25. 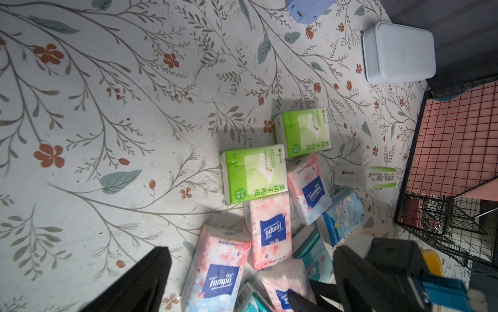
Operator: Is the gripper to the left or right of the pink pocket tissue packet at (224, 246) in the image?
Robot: right
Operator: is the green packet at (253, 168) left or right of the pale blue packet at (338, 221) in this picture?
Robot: left
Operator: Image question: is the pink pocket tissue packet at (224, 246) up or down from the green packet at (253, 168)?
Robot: down
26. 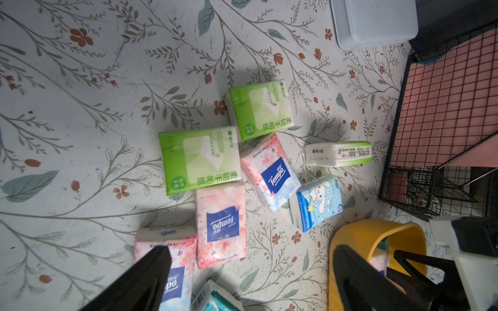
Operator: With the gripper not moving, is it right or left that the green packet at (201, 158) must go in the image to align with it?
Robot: right
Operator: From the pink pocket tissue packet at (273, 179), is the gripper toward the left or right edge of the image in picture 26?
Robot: left
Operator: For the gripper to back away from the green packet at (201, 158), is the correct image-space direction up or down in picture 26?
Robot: down
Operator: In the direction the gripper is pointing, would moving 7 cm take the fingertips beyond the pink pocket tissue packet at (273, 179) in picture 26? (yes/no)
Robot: no
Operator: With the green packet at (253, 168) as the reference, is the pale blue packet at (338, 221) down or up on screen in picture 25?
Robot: down
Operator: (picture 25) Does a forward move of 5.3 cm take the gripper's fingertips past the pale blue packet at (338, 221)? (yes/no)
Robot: no
